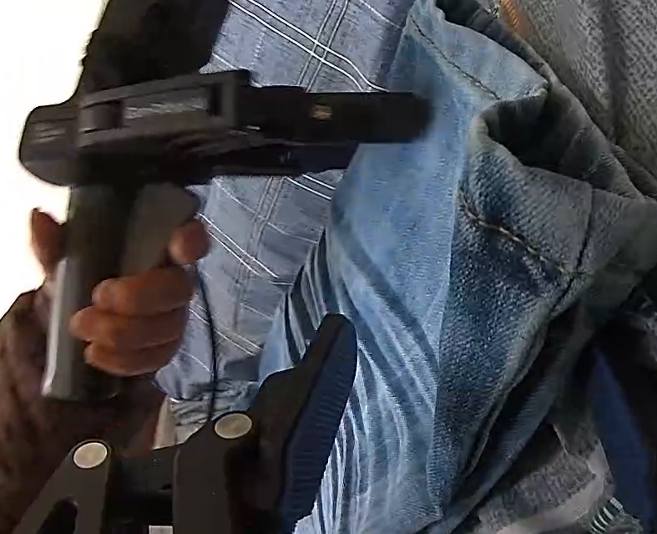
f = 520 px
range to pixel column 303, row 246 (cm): 71
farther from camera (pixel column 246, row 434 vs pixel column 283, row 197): pixel column 283, row 197
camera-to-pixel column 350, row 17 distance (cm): 51
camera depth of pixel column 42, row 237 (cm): 20
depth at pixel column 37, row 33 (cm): 87
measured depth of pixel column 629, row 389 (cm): 8
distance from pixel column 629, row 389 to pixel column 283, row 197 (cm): 63
